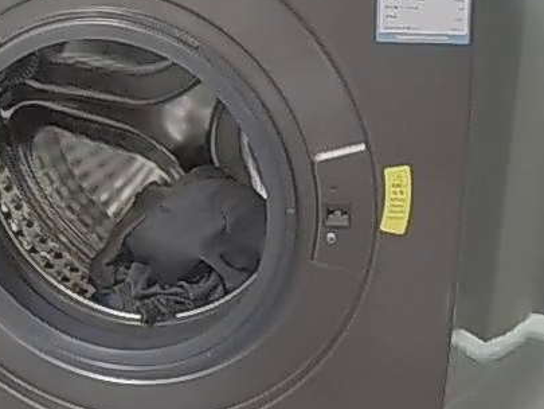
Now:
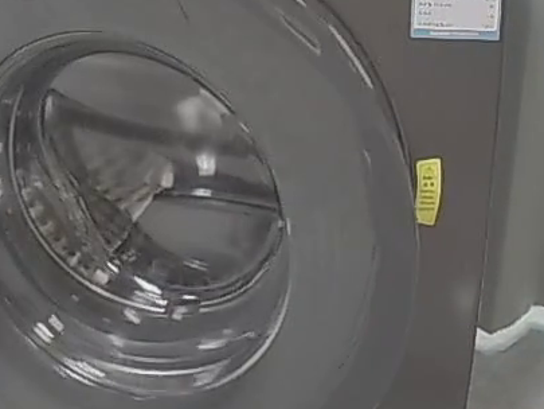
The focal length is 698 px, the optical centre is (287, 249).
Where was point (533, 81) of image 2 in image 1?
[528, 85]
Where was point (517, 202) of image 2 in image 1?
[513, 208]
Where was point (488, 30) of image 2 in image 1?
[457, 34]
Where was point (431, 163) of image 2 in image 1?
[400, 171]
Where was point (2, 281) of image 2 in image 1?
out of view
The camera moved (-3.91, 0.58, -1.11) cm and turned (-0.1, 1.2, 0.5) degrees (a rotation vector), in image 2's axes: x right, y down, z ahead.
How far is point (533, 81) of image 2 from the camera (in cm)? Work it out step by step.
In image 1: (528, 85)
Lens distortion: too large to triangulate
Depth by eye ≈ 105.6 cm
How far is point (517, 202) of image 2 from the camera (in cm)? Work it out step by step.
In image 1: (513, 208)
Lens distortion: too large to triangulate
Depth by eye ≈ 114.4 cm
